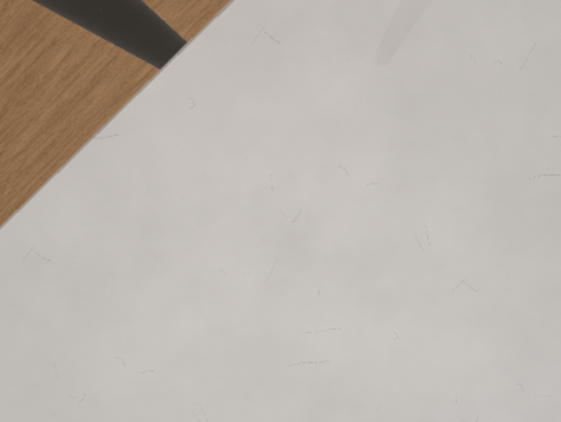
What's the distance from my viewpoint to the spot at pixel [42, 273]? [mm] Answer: About 269 mm from the camera.
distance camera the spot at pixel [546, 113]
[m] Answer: Approximately 0.241 m.
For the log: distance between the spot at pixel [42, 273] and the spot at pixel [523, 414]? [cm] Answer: Just about 33.9 cm.
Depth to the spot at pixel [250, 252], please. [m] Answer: 0.261 m or so.
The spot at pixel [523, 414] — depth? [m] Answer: It's about 0.270 m away.
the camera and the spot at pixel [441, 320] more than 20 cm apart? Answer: Yes.
